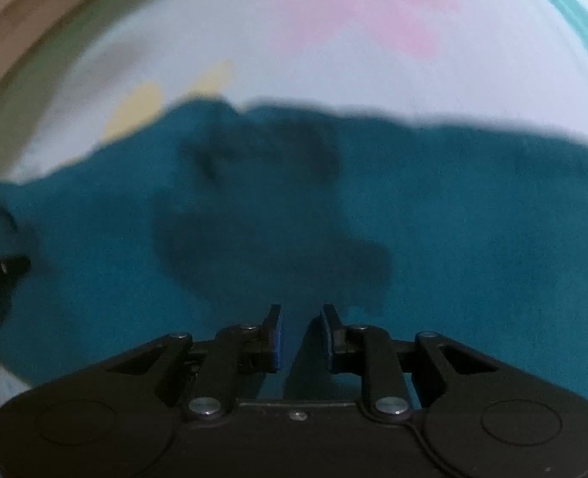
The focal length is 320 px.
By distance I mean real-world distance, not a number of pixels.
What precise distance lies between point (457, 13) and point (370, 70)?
0.537ft

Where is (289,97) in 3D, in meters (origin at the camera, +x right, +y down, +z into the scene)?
(-0.004, -0.108, 0.224)

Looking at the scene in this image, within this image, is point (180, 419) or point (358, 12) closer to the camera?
point (180, 419)

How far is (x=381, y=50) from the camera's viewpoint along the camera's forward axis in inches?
9.16

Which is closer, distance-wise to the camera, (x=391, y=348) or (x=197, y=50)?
(x=391, y=348)

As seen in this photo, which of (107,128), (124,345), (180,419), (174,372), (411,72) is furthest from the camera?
(107,128)

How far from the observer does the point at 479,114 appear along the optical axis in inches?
7.57

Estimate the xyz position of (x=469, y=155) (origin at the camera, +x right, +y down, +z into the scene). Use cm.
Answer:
(9.9, -4.8, 15.5)

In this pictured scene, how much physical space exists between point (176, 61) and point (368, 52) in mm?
195

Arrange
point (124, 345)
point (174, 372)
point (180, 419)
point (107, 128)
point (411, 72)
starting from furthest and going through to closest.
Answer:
1. point (107, 128)
2. point (411, 72)
3. point (124, 345)
4. point (174, 372)
5. point (180, 419)

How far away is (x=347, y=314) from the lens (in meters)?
0.14

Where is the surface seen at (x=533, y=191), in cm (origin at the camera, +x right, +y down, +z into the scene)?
(13.7, -2.8, 14.1)

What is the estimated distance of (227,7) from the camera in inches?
12.40

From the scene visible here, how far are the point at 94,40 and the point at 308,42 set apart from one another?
406 mm

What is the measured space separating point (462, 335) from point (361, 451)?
0.11 meters

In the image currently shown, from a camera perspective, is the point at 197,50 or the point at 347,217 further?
the point at 197,50

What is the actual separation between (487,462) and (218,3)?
1.559ft

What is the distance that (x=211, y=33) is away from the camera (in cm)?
29.1

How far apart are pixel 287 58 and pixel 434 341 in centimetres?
25.3

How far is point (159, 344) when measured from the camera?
82 millimetres

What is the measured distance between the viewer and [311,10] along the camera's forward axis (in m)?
0.28

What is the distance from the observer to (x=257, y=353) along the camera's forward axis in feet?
0.30

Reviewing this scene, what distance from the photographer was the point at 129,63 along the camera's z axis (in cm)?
30.2
